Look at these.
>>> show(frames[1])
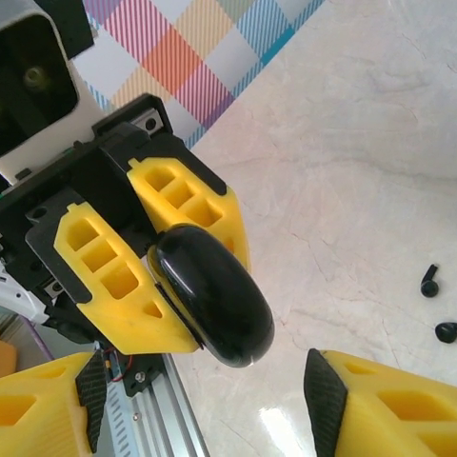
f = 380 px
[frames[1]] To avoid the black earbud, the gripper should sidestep left.
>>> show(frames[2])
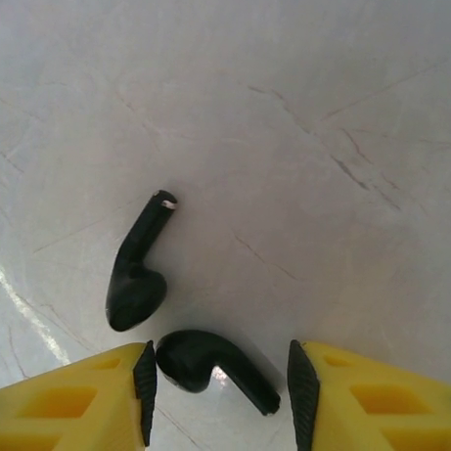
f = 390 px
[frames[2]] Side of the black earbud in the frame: left.
